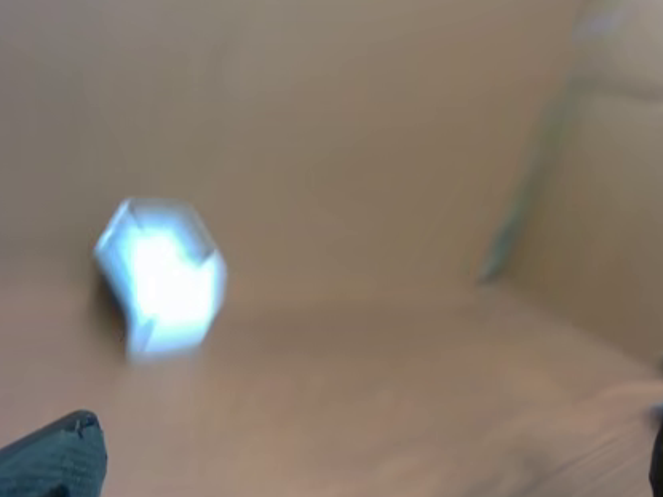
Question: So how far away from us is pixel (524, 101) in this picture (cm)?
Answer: 94.5 centimeters

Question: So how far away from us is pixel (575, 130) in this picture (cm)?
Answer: 105.2 centimeters

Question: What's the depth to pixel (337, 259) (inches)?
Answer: 33.0 inches

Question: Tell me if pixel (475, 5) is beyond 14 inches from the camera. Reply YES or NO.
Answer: YES

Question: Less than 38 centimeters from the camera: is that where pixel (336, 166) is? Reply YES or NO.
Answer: NO

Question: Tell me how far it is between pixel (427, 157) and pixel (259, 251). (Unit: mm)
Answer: 325 millimeters

